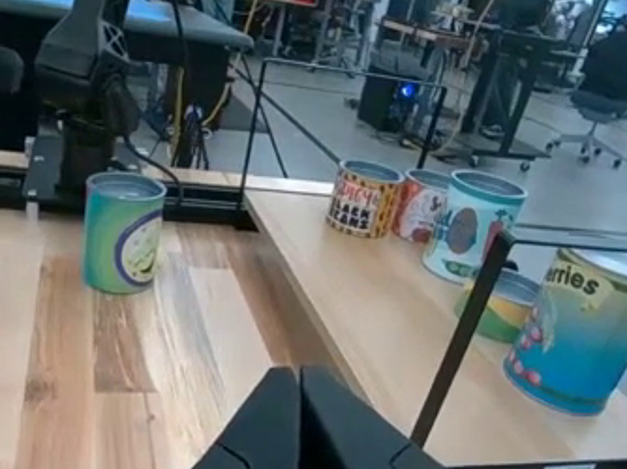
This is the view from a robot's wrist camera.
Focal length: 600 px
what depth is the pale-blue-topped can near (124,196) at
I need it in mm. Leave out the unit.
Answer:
505
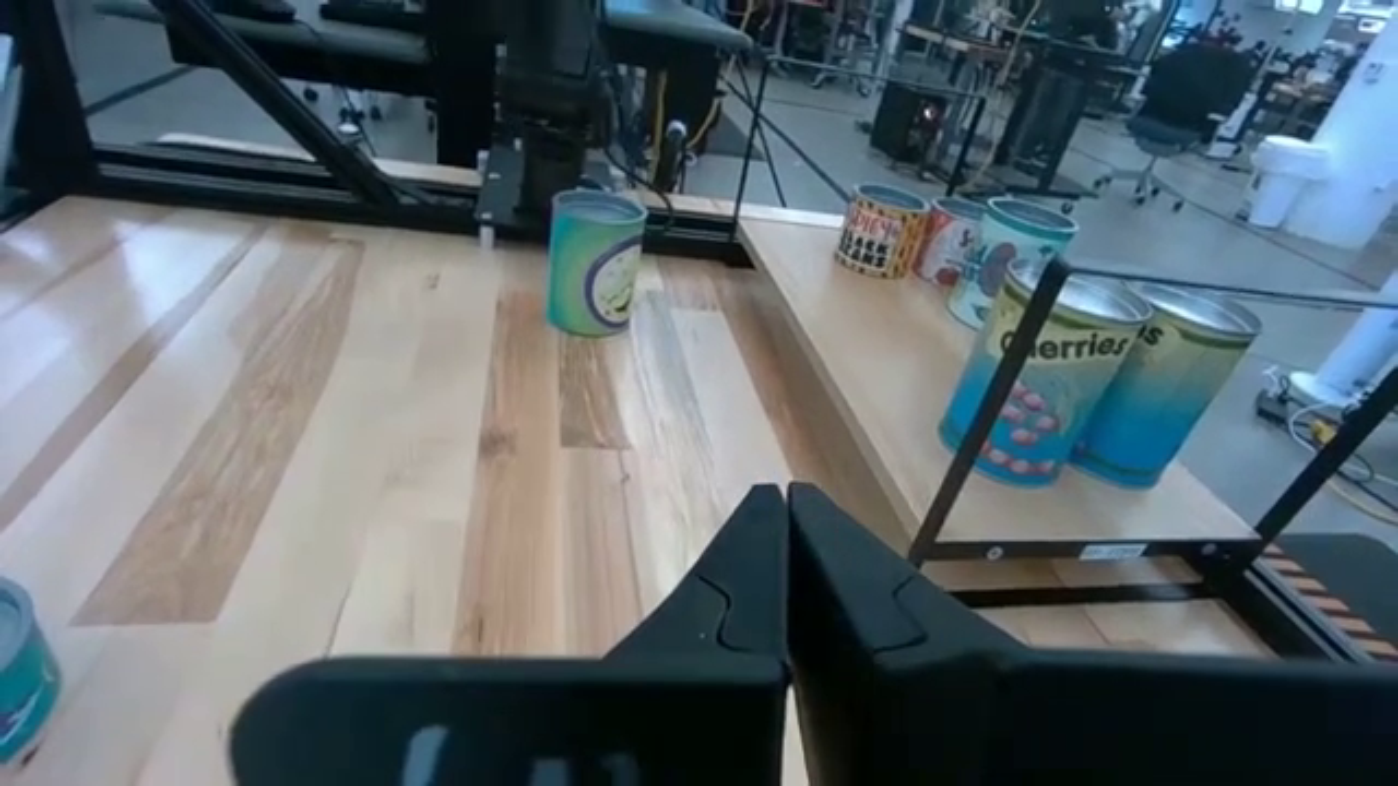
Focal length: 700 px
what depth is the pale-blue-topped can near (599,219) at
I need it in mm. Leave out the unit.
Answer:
483
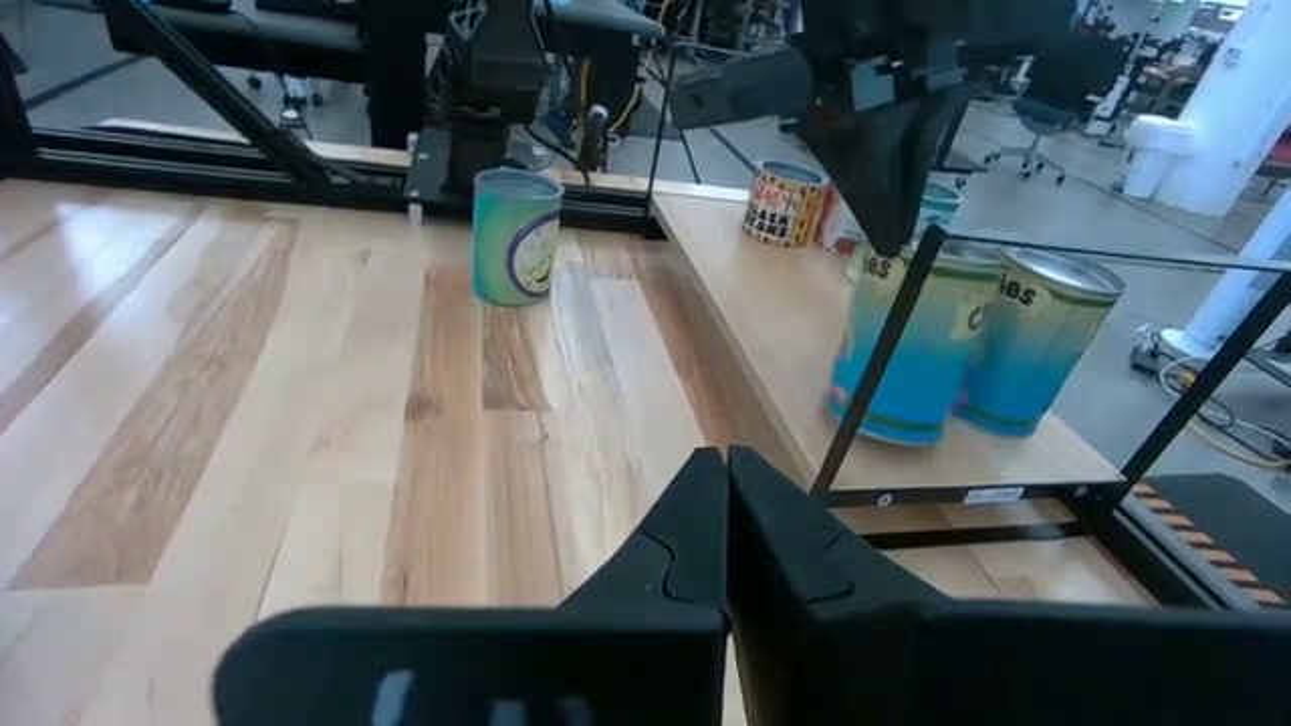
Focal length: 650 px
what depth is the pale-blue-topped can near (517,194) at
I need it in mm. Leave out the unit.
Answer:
487
